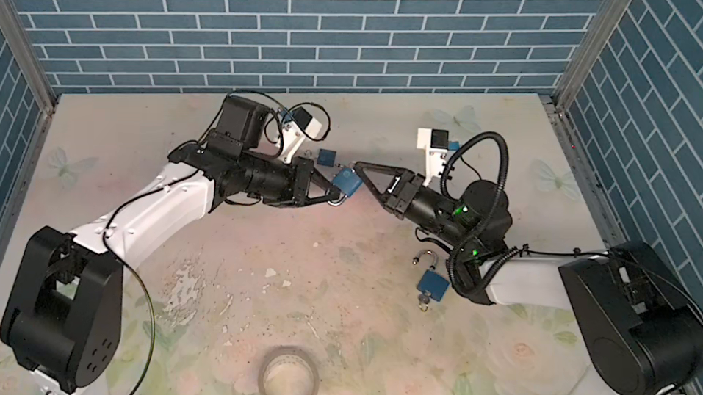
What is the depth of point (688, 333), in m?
0.486
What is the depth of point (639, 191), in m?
1.022
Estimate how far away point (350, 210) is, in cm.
104.9
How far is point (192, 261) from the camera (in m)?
0.979
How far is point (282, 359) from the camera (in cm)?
84.5
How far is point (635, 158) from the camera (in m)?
1.027
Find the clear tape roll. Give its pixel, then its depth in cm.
(289, 377), 84.8 cm
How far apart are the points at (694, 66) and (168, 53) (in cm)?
97.1
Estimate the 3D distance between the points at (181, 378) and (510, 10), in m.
0.925
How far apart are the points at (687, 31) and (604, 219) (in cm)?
39.3
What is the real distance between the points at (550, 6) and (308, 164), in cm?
67.2
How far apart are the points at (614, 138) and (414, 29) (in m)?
0.459
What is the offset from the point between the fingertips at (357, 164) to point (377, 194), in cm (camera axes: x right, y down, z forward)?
2.6, 4.3, -3.4
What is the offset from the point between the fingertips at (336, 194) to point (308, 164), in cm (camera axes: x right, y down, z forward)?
-4.6, -4.8, -6.6
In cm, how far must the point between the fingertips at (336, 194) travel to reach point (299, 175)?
10.5
